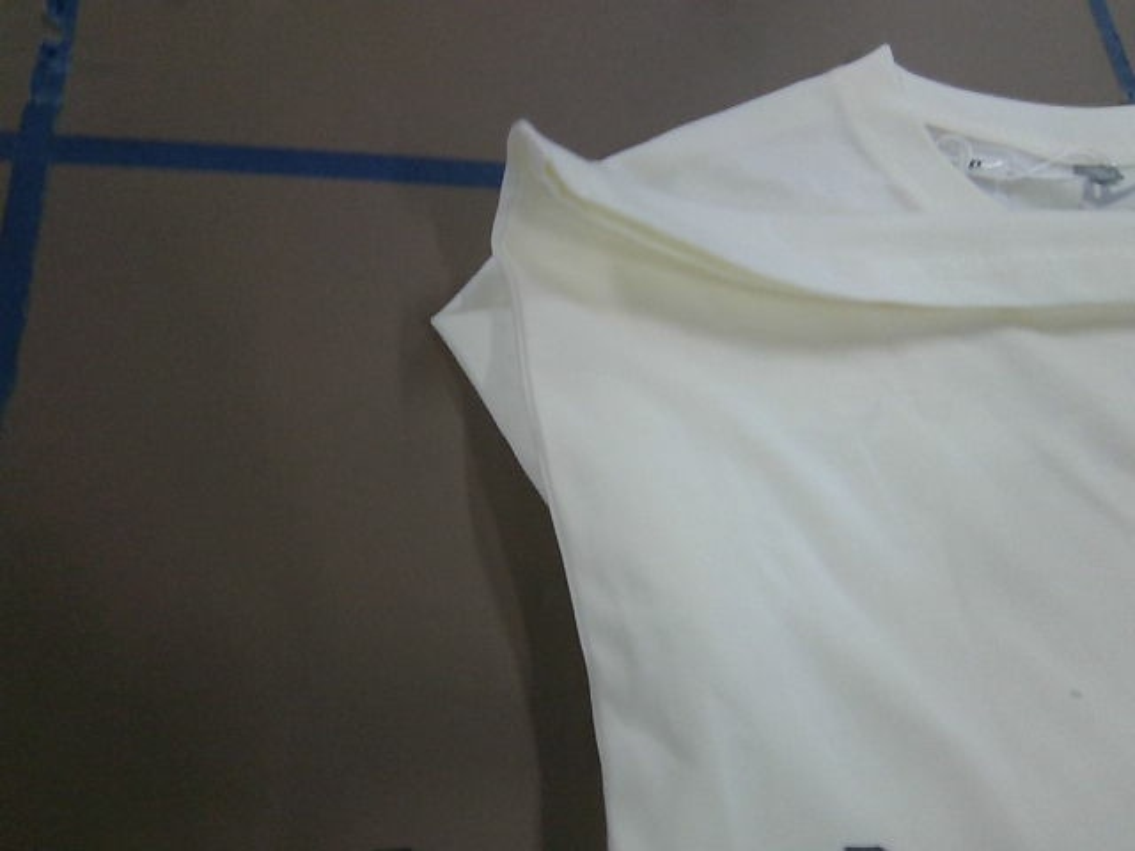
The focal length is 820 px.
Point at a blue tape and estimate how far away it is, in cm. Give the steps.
Location: (68, 149)
Endpoints: (52, 149), (501, 174)
Apparent span = sqrt((501 - 52)^2 + (174 - 149)^2) = 450 px
Actual span ≈ 12.9 cm
Distance from the camera = focal length * actual span / apparent span = 820 * 12.9 / 450 = 23.5 cm
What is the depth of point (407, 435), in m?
0.23
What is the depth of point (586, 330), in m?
0.24
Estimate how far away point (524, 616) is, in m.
0.22
